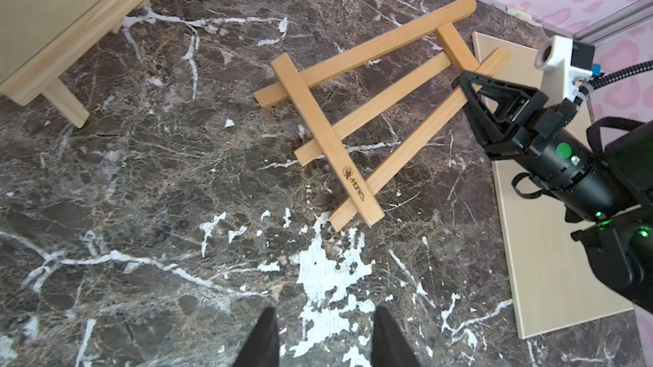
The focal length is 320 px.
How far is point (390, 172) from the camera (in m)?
0.35
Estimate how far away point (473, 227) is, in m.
0.46
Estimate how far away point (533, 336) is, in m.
0.46
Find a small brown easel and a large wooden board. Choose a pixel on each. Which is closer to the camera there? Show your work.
Small brown easel: at (293, 87), depth ≈ 32.1 cm
Large wooden board: at (560, 298), depth ≈ 49.1 cm
Compare the depths: 32.1 < 49.1
Closer: small brown easel
